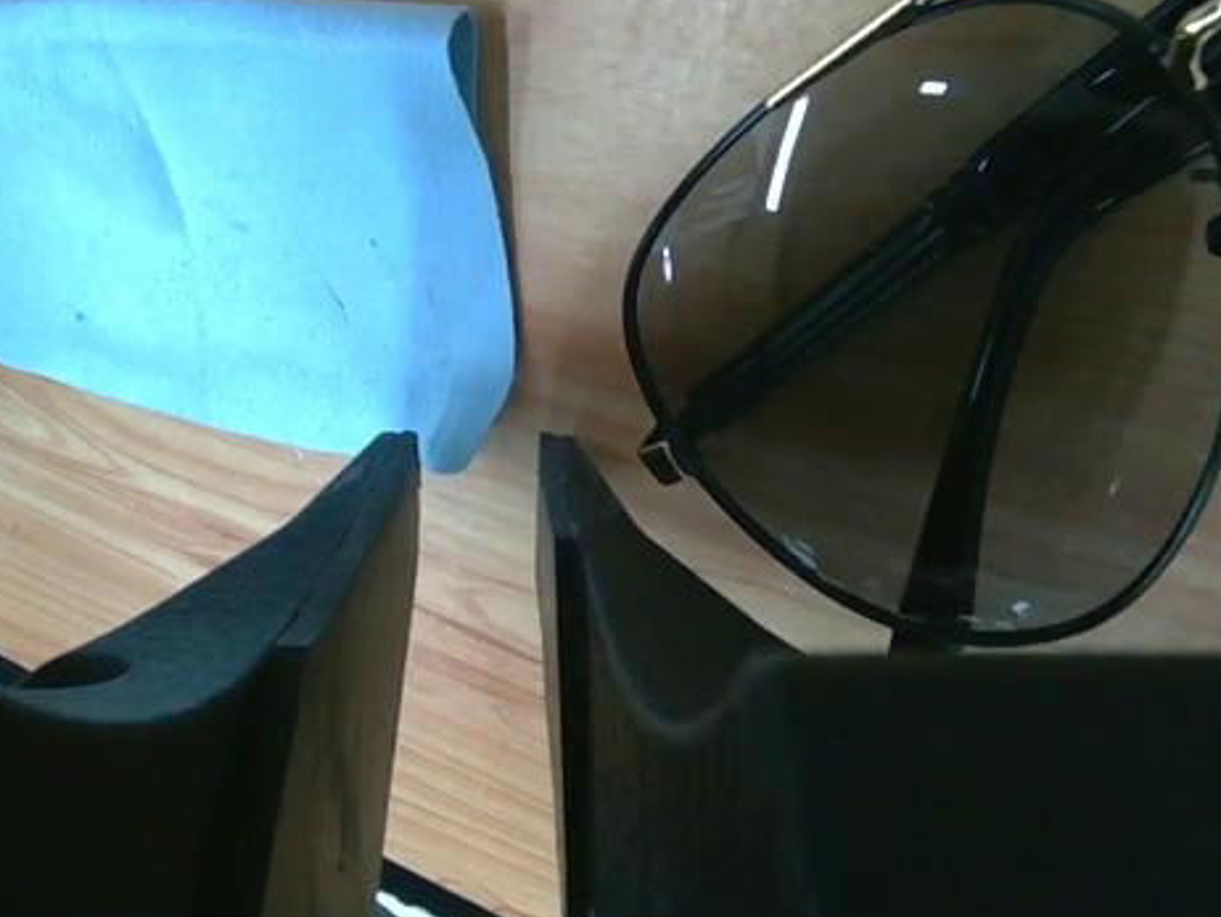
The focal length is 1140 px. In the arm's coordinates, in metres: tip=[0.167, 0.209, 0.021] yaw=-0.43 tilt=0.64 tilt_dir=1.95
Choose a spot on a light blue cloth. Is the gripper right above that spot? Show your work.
Light blue cloth: pixel (146, 183)
Going straight down, the gripper lands at: (492, 448)
Gap right in the image ≈ -0.055 m
Gap up in the image ≈ 0.030 m
Image right, in the arm's axes = (cos(yaw), sin(yaw)) = (cos(-0.43), sin(-0.43)) = (0.909, -0.417)
Image up, in the arm's axes = (-sin(yaw), cos(yaw)) = (0.417, 0.909)
Move = gap right × image right + gap up × image up = -0.055 × (0.909, -0.417) + 0.030 × (0.417, 0.909) = (-0.037, 0.050) m
New position = tip + move = (0.167, 0.209) + (-0.037, 0.050) = (0.130, 0.259) m
Length of the move = √((-0.037)² + 0.050²) = 0.062 m
Lined up (within 0.02 m)? 0.062 ≥ 0.02, so no
